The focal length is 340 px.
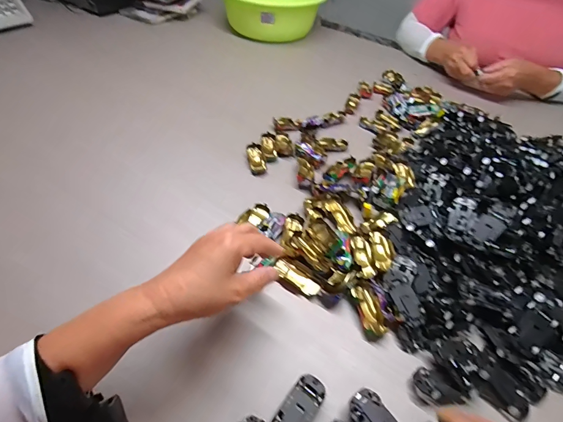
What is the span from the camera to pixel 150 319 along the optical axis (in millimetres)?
268

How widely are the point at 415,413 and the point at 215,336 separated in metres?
0.216

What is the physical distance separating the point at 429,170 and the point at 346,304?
29.4 centimetres

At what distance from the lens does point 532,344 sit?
15.02 inches

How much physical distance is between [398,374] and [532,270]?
0.240 m

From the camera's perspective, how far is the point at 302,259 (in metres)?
0.447

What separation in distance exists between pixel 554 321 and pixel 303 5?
98.9 centimetres

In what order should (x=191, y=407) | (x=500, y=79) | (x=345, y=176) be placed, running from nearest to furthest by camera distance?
(x=191, y=407) → (x=345, y=176) → (x=500, y=79)

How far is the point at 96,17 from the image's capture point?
100.8cm

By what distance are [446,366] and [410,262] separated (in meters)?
0.129

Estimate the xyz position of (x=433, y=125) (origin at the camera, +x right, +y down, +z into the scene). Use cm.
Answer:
(30.7, -17.3, 70.8)

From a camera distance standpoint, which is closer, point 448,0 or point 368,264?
point 368,264

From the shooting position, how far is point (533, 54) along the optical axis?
36.37 inches

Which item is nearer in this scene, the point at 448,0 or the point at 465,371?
the point at 465,371

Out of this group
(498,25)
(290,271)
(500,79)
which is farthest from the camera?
(498,25)

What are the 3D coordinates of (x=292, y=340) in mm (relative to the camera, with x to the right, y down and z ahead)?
(12, 147, 390)

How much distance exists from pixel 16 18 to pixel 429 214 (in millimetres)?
1113

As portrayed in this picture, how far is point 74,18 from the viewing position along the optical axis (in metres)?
0.985

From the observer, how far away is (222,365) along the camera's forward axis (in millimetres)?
366

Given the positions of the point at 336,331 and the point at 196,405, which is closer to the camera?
the point at 196,405

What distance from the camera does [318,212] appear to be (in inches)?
20.05

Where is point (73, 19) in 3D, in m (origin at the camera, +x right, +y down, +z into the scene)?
(-0.607, -0.558, 0.981)

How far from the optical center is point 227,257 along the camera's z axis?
0.304m
